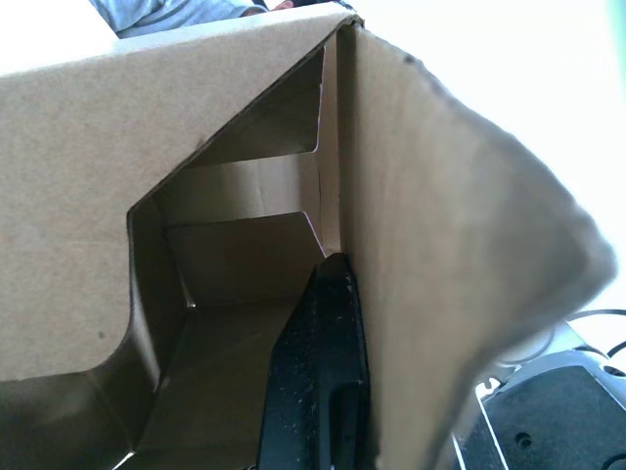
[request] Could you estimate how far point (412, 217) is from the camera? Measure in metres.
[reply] Roughly 0.051 m.
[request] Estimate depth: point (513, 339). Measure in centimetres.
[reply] Roughly 3.5 cm.
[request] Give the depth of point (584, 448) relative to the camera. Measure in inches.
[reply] Roughly 8.4 in.
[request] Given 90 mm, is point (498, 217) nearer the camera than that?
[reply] Yes.
